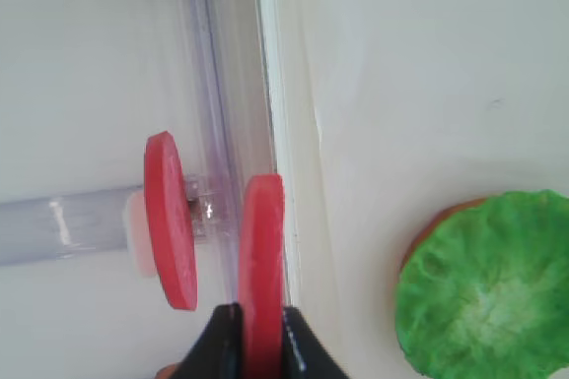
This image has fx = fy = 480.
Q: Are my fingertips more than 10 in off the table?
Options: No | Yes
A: No
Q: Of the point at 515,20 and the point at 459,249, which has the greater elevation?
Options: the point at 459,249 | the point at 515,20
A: the point at 459,249
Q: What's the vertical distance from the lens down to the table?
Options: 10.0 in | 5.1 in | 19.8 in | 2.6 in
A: 10.0 in
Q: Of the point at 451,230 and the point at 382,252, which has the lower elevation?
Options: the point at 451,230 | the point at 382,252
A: the point at 382,252
